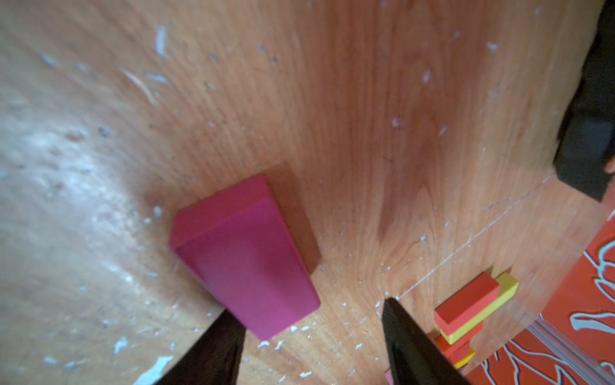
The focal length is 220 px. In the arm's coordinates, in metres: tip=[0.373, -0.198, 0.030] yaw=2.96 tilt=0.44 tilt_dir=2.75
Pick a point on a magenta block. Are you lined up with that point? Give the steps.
Magenta block: at (246, 253)
Going straight down, the gripper lands at: (311, 308)
Gap right in the picture ≈ -0.021 m
Gap up in the picture ≈ 0.043 m
Picture right, in the arm's axes = (cos(yaw), sin(yaw)) = (cos(2.96), sin(2.96)) = (-0.984, 0.181)
Picture up, in the arm's axes = (-sin(yaw), cos(yaw)) = (-0.181, -0.984)
Move = gap right × picture right + gap up × picture up = -0.021 × (-0.984, 0.181) + 0.043 × (-0.181, -0.984) = (0.013, -0.046) m
Goal = tip + move = (0.373, -0.198) + (0.013, -0.046) = (0.386, -0.244) m
Length of the move = √(0.013² + (-0.046)²) = 0.048 m
Lined up (within 0.02 m)? 0.048 ≥ 0.02, so no
